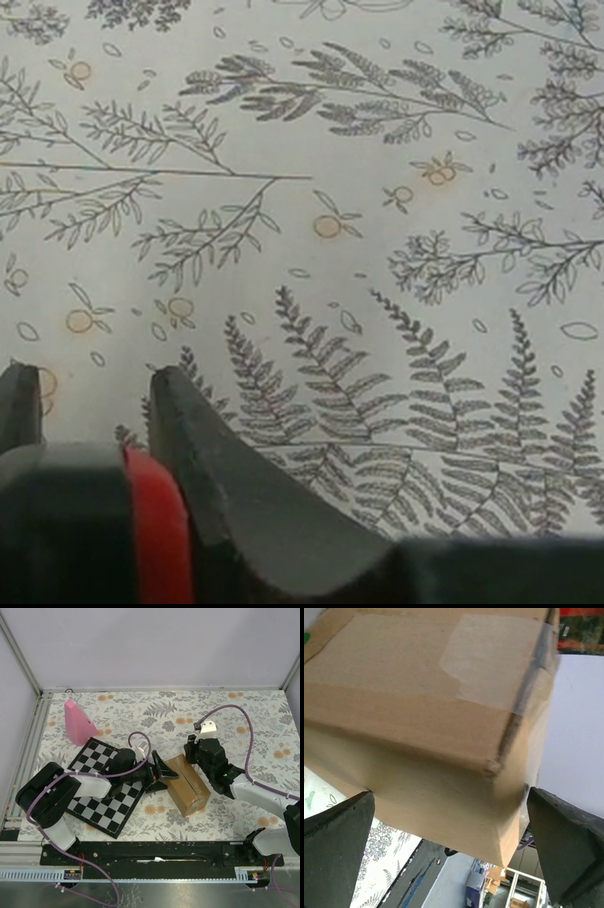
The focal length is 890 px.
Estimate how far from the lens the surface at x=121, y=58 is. 32.1 centimetres.
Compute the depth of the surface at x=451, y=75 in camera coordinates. 32.7 centimetres.
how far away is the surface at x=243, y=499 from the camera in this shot 8.9 centimetres.
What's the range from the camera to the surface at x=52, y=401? 27.9 centimetres.
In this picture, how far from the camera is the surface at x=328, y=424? 28.5 centimetres.
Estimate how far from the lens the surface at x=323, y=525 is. 8.4 centimetres.
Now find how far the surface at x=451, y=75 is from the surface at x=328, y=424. 13.2 centimetres.
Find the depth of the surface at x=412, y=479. 28.1 centimetres.
